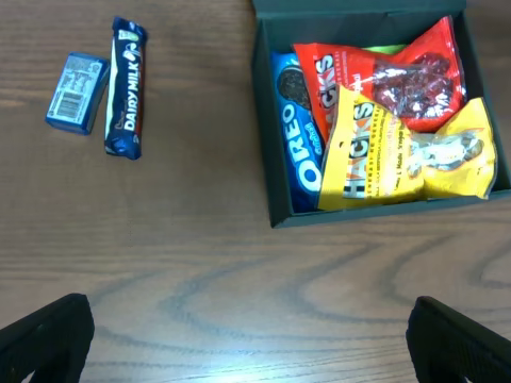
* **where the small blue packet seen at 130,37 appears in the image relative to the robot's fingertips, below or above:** above
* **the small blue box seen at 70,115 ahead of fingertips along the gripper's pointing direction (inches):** 10.2
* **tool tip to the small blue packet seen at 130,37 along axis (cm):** 31.4
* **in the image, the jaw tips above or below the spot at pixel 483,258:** below
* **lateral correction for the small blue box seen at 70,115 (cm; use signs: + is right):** -17.0
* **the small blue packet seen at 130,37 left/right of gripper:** left
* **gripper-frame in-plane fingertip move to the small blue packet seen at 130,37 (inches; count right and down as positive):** (-4.7, -2.4)
